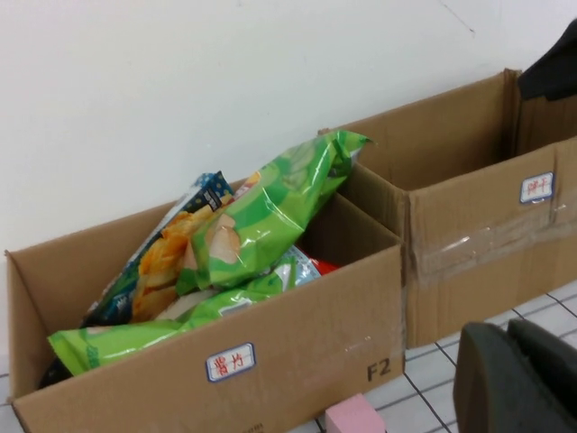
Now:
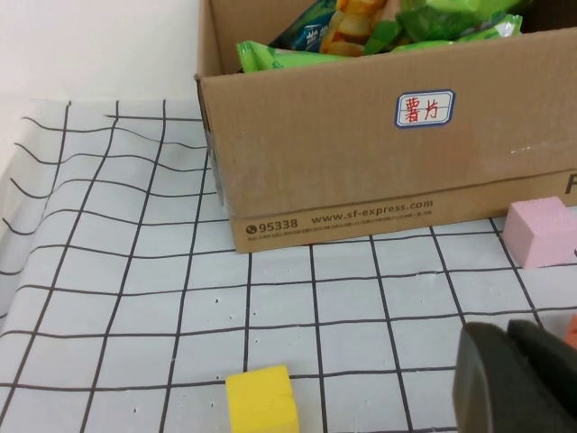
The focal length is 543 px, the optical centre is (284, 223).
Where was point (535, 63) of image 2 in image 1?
[309, 305]
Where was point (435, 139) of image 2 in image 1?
[248, 379]
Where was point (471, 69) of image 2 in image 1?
[259, 323]
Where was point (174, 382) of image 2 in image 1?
out of view
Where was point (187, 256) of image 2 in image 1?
out of view
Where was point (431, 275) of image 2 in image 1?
out of view
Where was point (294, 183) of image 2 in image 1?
out of view
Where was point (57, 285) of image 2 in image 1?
out of view
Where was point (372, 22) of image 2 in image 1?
[177, 268]
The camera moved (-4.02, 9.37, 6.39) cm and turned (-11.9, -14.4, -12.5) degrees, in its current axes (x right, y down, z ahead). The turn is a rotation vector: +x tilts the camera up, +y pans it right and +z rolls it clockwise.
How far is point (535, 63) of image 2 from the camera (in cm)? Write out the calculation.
Same point in image 1: (309, 305)
Lens distortion: small
Without the rotation = (309, 305) rotated by (11.9, 14.4, 12.5) degrees = (442, 212)
Disparity in y = 212 − 63 = 149 px
Pixels from centre = 212 − 223 = -11 px
Depth = (focal length × move down − pixels from centre × move ahead) ÷ disparity = (543 × 9.37 − (-11) × 6.39) ÷ 149 = (5087.91 − (-70.29)) ÷ 149 = 5158.2 ÷ 149 = 34.6 cm
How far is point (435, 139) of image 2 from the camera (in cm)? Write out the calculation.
Same point in image 1: (248, 379)
Lens distortion: small
Without the rotation = (248, 379) rotated by (11.9, 14.4, 12.5) degrees = (364, 267)
Disparity in y = 267 − 139 = 128 px
Pixels from centre = 267 − 223 = 44 px
Depth = (focal length × move down − pixels from centre × move ahead) ÷ disparity = (543 × 9.37 − 44 × 6.39) ÷ 128 = (5087.91 − 281.16) ÷ 128 = 4806.75 ÷ 128 = 37.6 cm
